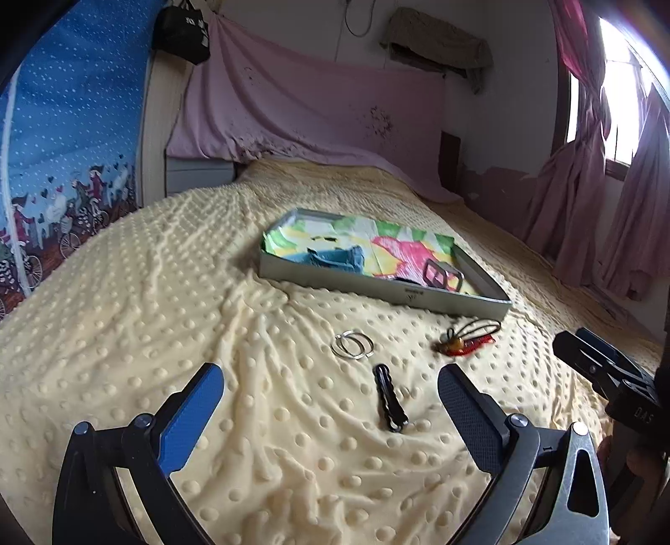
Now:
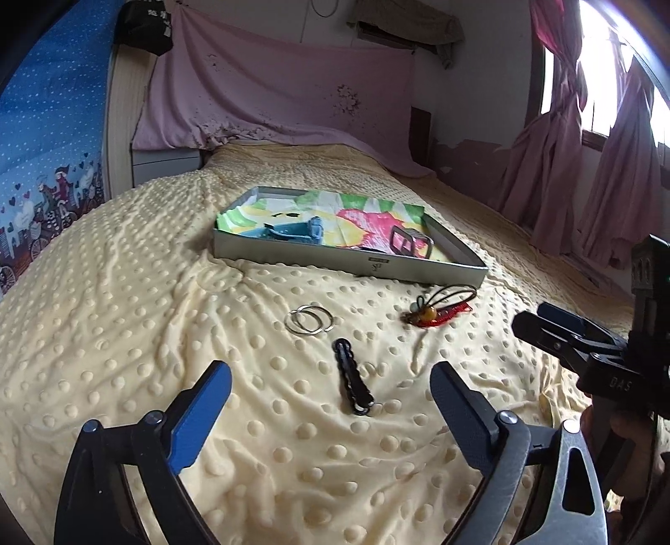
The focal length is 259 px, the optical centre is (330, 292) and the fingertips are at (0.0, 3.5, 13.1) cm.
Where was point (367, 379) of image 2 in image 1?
[402, 401]
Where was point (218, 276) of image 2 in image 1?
[264, 296]
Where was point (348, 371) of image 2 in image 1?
[386, 393]
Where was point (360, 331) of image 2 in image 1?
[396, 358]
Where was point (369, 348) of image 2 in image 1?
[405, 373]
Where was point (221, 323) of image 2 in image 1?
[273, 343]
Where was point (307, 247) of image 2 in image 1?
[348, 275]
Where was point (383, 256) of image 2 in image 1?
[418, 288]
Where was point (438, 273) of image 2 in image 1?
[467, 306]
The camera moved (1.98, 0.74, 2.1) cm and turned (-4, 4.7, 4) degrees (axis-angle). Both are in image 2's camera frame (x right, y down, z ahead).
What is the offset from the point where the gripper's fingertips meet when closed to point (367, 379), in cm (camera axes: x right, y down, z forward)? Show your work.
Match in image 1: (402, 401)
Lens distortion: too large to triangulate
Depth by eye ≈ 17.1 cm
Right of the camera ≈ 2.6 cm
Down from the camera ≈ 6.0 cm
From the fingertips = (right, down, depth) - fingertips = (2.6, 6.0, 17.1) - (0.0, 3.5, 13.1) = (2.6, 2.5, 4.0) cm
Is that point where the fingertips would close? no
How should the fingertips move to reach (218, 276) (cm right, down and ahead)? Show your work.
Match in image 1: (264, 296)
Lens distortion: too large to triangulate
Depth by eye ≈ 23.5 cm
Right of the camera ≈ -11.0 cm
Down from the camera ≈ -1.6 cm
From the fingertips = (right, down, depth) - fingertips = (-11.0, -1.6, 23.5) - (0.0, 3.5, 13.1) = (-11.0, -5.1, 10.4) cm
Is that point where the fingertips would close? no
